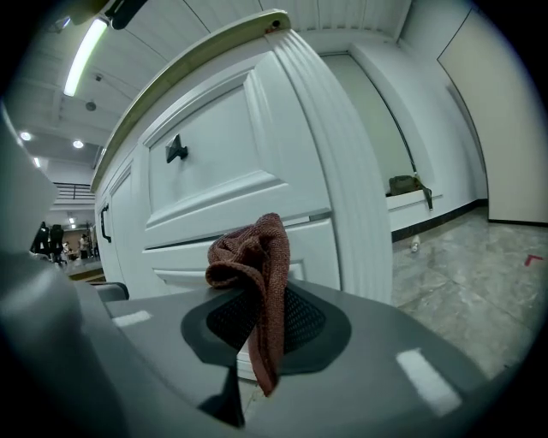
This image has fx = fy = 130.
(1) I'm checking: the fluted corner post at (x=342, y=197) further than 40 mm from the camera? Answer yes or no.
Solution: Yes
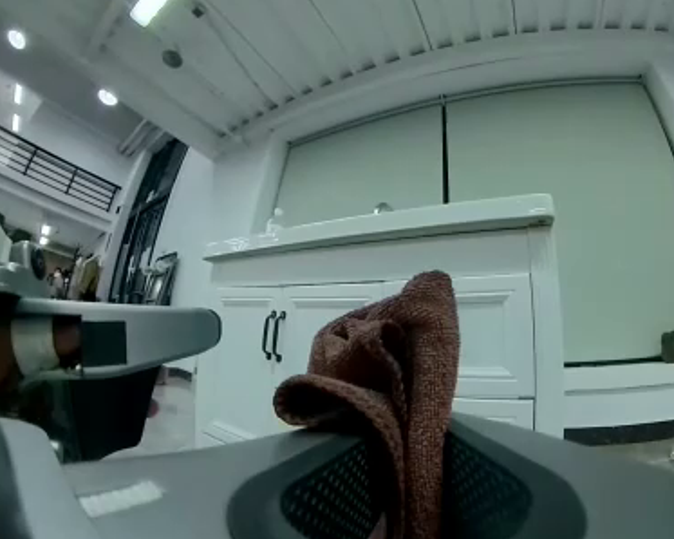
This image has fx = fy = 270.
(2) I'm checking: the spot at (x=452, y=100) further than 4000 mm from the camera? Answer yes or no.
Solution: No
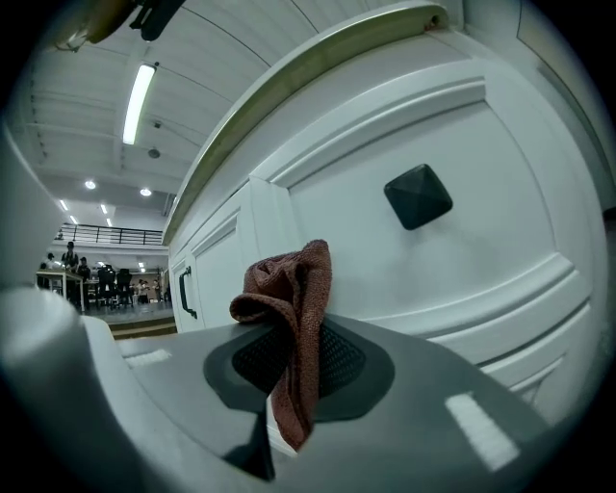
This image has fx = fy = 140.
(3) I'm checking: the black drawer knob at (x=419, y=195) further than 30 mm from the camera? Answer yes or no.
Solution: Yes
